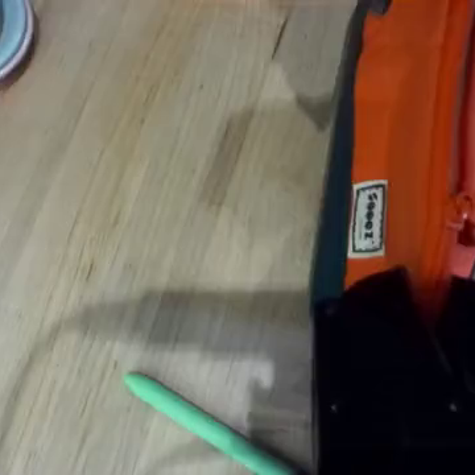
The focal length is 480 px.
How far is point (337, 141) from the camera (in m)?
0.272
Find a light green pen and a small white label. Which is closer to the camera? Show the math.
Light green pen: at (166, 401), depth ≈ 23.3 cm
Small white label: at (368, 190), depth ≈ 20.7 cm
Comparison: 20.7 < 23.3
Answer: small white label
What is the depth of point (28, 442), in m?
0.231
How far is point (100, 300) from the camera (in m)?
0.248
